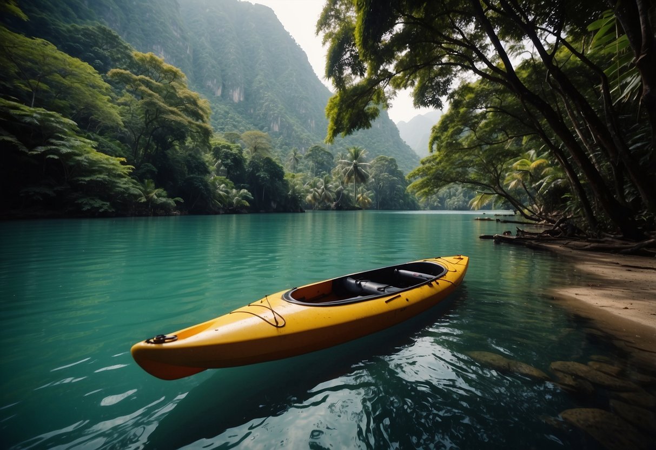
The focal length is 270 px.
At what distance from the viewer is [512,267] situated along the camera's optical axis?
7883mm

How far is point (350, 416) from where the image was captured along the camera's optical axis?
233 cm

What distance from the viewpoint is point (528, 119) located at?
10664mm

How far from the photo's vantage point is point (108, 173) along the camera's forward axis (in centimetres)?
2042

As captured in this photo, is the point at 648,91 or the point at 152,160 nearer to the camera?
the point at 648,91

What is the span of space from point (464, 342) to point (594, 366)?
1273 millimetres

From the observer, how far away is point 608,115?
597cm

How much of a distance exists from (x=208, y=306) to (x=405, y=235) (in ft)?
43.0

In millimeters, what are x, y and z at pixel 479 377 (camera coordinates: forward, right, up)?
(2854, 1584, -1598)

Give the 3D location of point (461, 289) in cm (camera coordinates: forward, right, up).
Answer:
(599, 293, -141)

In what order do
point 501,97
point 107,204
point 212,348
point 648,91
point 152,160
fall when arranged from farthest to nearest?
point 152,160, point 107,204, point 501,97, point 648,91, point 212,348

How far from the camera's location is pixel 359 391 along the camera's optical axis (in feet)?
8.66

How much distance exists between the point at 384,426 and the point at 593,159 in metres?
10.7

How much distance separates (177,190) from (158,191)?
4384 millimetres

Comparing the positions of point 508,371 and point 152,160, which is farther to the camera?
point 152,160

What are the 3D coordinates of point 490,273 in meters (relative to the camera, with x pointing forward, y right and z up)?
(7.24, 4.32, -1.30)

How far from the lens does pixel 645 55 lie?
14.1 ft

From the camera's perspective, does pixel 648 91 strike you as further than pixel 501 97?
No

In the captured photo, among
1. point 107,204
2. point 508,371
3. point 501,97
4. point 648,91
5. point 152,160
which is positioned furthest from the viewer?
point 152,160

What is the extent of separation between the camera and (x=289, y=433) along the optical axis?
6.96ft

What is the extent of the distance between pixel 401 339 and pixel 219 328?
2389 mm

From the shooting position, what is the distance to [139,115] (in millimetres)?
27078

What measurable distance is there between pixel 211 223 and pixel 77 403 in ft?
64.8
